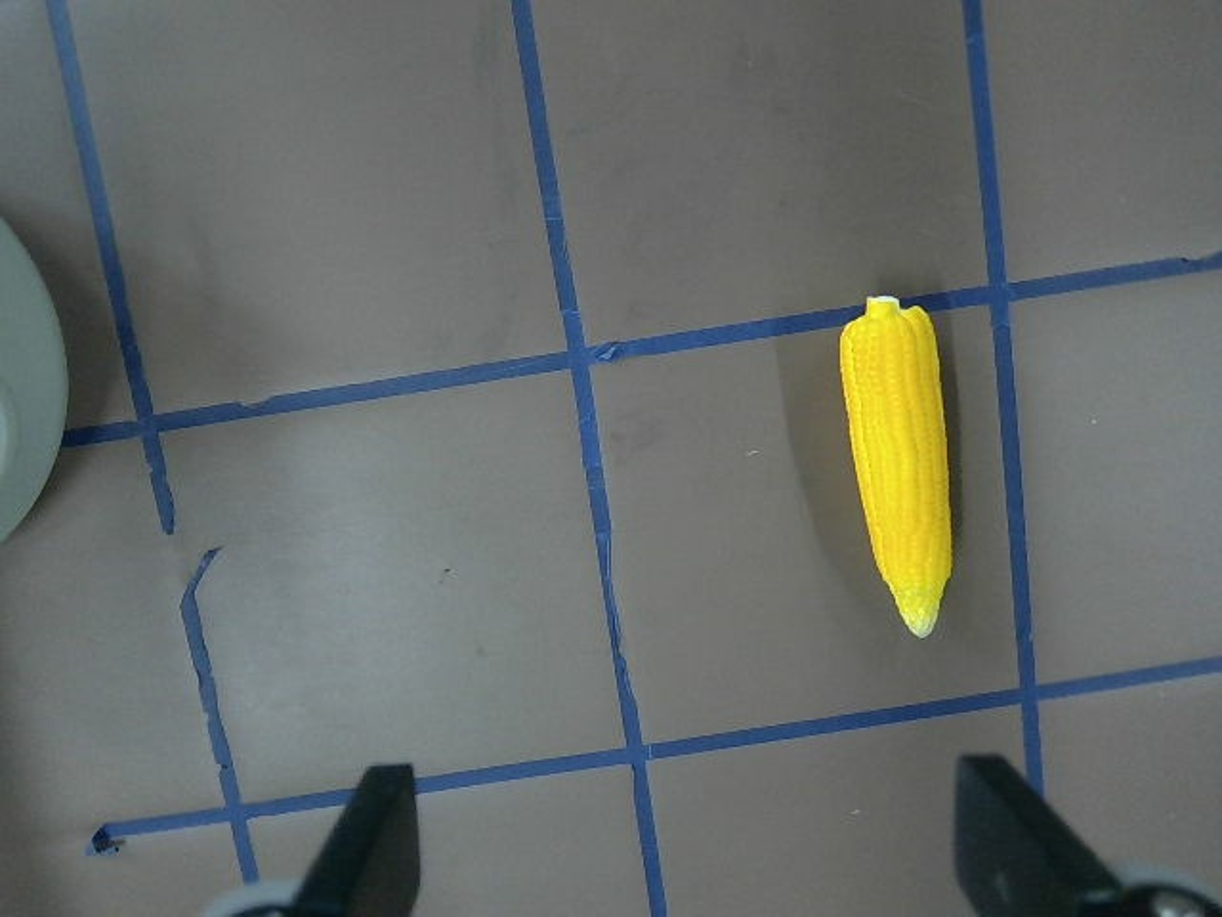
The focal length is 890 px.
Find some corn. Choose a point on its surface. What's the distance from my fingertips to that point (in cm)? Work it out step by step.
Where the fingertips would meet: at (680, 781), depth ≈ 16.0 cm
Corn: at (888, 344), depth ≈ 45.1 cm
Ahead = object depth - fingertip depth = 45.1 - 16.0 = 29.1 cm
Right of the fingertips ≈ 12.8 cm
Down from the fingertips ≈ -11.7 cm
Straight-line distance = √(ahead² + right² + down²) = √(29.1² + 12.8² + (-11.7)²) = 33.9 cm
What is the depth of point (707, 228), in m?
0.483
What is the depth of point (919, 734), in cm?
53.3
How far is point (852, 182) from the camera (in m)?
0.480
